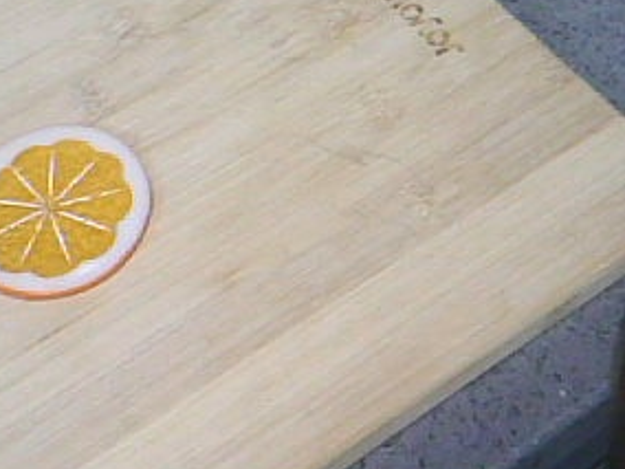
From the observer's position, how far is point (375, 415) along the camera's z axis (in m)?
0.286

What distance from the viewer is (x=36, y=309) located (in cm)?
30.4

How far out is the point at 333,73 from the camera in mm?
344

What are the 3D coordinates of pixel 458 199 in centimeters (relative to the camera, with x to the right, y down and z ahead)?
(4.3, -1.0, 31.8)

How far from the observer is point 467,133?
0.329m

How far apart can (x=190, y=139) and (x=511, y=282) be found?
0.350 ft

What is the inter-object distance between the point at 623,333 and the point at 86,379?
0.690ft

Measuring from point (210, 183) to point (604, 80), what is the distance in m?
0.130

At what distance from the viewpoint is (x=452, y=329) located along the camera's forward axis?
297 mm

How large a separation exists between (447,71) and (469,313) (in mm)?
85

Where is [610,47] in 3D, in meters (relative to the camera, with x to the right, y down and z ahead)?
(0.097, -0.061, 0.352)

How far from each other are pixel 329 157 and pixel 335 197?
14mm

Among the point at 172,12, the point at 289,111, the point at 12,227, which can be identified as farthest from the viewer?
the point at 172,12

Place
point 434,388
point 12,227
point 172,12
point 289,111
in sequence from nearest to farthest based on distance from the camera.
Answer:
point 434,388
point 12,227
point 289,111
point 172,12

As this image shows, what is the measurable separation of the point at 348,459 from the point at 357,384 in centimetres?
2.0

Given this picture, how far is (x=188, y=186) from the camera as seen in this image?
0.324m

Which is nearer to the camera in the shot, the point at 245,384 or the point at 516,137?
the point at 245,384

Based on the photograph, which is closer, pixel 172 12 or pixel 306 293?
pixel 306 293

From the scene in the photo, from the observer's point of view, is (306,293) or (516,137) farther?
(516,137)

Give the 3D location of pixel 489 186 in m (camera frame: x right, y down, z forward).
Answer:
(0.052, -0.014, 0.319)

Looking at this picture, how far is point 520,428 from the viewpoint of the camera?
11.66 inches

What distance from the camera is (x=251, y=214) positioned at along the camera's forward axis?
12.52 inches

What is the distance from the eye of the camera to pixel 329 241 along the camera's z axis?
0.313m
